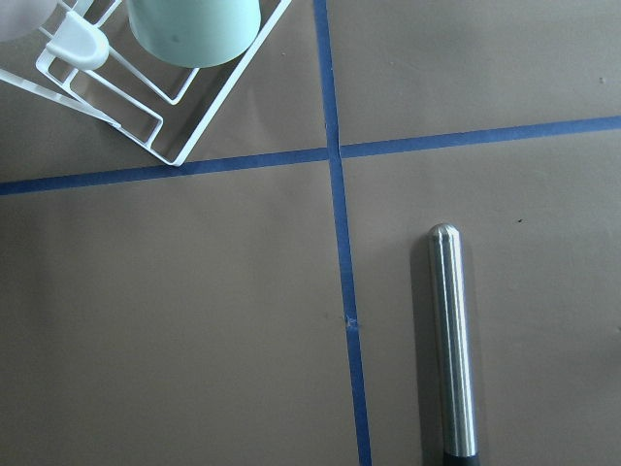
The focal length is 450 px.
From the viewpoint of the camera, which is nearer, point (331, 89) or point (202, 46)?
point (202, 46)

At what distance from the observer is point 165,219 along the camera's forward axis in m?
0.359

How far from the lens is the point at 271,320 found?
36.0 centimetres

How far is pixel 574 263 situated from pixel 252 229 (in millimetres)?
252

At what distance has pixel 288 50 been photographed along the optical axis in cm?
34.8

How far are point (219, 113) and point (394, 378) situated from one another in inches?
9.85

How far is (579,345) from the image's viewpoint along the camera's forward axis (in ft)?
1.155

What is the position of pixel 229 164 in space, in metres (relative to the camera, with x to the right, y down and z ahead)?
(-0.064, -0.056, 0.355)

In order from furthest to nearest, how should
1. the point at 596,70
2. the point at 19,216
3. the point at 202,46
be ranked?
the point at 19,216 → the point at 596,70 → the point at 202,46

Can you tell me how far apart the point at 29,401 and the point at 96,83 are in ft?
0.865

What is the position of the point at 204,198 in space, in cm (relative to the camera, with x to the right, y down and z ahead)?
(-8.4, -2.9, 35.7)

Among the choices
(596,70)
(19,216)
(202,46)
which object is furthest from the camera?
(19,216)

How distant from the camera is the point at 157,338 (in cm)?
36.4

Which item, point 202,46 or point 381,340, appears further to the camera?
point 381,340

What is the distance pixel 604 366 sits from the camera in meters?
0.352

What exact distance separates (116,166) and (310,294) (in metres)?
0.184

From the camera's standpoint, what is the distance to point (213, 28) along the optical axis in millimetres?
240

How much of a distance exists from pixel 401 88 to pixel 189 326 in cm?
25.0

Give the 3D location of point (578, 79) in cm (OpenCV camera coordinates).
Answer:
(20.3, -11.9, 34.1)

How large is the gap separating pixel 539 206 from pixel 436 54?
0.463 ft

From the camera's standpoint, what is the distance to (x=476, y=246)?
0.351 metres

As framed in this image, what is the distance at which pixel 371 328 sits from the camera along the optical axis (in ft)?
1.173
